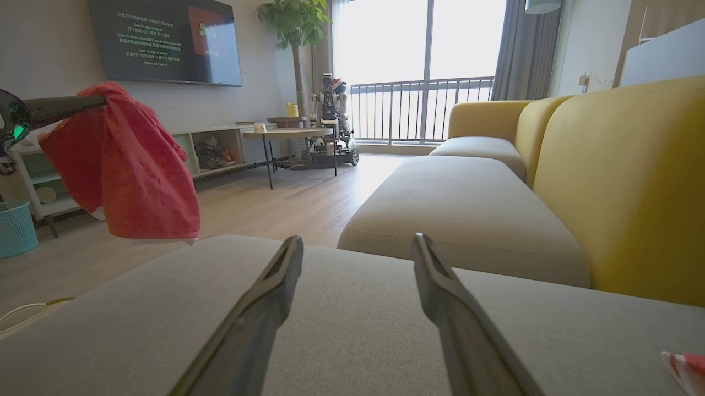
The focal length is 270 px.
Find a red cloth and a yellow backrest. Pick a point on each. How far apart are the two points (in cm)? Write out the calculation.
Red cloth: pixel (116, 154), depth ≈ 29.3 cm
Yellow backrest: pixel (620, 180), depth ≈ 51.9 cm
Difference in the image plane ≈ 79.1 cm
Depth difference = 51.9 − 29.3 = 22.6 cm
Total distance = √(difference in the image plane² + depth difference²) = √(79.1² + 22.6²) = 82.3 cm
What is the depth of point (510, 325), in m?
0.293
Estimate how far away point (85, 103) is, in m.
0.276
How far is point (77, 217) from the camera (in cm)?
178.0
